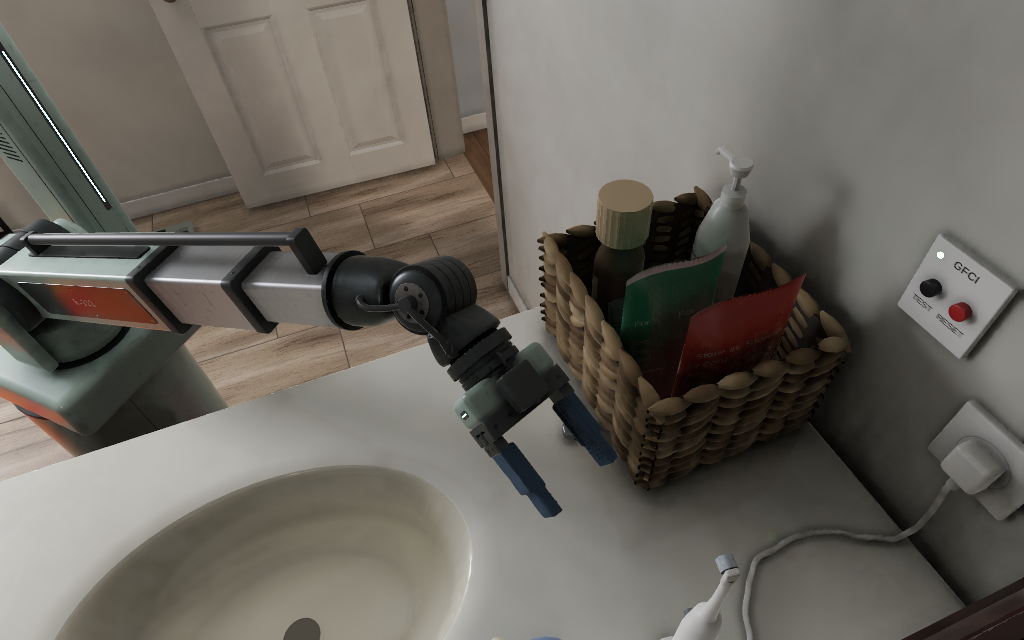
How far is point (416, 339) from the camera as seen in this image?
2.119 metres

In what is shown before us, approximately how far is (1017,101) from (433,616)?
29.31 inches

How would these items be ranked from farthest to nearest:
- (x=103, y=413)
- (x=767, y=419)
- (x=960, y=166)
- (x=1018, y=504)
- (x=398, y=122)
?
(x=398, y=122)
(x=103, y=413)
(x=767, y=419)
(x=1018, y=504)
(x=960, y=166)

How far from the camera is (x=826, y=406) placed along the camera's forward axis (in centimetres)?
75.6

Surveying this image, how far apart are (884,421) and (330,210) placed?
7.783ft

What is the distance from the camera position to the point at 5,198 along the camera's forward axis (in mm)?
2446

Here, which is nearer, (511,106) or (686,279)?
(686,279)

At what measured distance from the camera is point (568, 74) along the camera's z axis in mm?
1178

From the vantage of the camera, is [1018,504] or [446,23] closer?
[1018,504]

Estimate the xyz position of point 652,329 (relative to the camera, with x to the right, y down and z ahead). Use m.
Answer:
(0.152, 0.010, 0.661)

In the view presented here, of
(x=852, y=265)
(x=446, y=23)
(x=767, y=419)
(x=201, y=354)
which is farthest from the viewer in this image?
(x=446, y=23)

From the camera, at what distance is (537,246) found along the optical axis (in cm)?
174.5

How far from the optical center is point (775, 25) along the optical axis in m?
0.643

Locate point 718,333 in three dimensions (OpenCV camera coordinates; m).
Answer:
(0.206, 0.013, 0.610)

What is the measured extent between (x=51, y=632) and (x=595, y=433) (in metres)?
0.622

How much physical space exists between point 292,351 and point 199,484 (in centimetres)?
140.5

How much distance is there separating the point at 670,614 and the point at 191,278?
628 millimetres

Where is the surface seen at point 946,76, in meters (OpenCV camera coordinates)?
(0.347, -0.195, 0.489)

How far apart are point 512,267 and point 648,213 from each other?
143.8 centimetres

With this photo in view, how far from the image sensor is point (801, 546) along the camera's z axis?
0.670m

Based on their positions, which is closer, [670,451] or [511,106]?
[670,451]

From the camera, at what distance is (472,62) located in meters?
2.763

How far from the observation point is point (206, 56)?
2.195m
